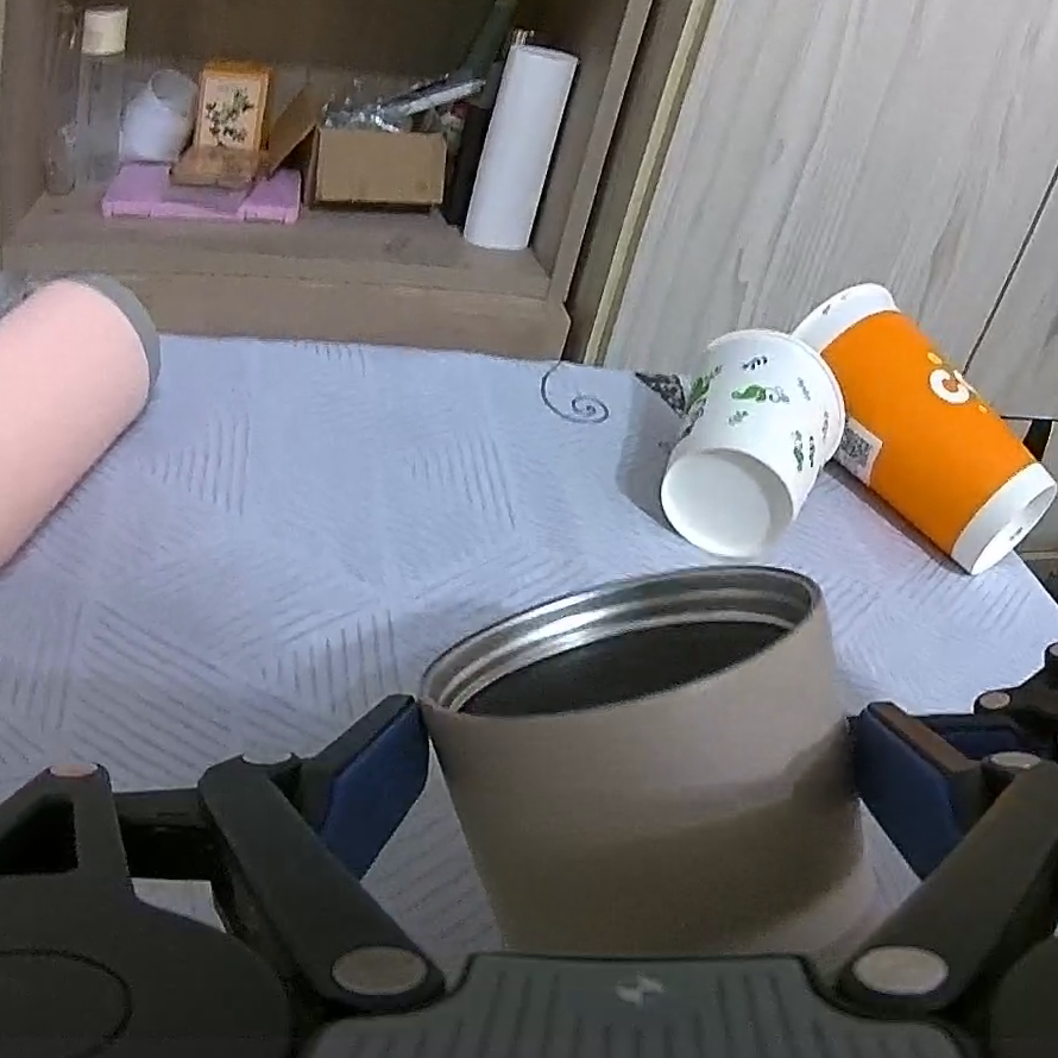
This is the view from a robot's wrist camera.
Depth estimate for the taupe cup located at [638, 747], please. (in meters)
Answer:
~0.115 m
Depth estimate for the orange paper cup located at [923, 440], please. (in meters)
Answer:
~0.372 m
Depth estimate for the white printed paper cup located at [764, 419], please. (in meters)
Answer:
~0.323 m
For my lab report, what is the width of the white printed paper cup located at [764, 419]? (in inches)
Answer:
~2.1 in
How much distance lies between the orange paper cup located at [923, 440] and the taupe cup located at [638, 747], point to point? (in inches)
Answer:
~11.5 in
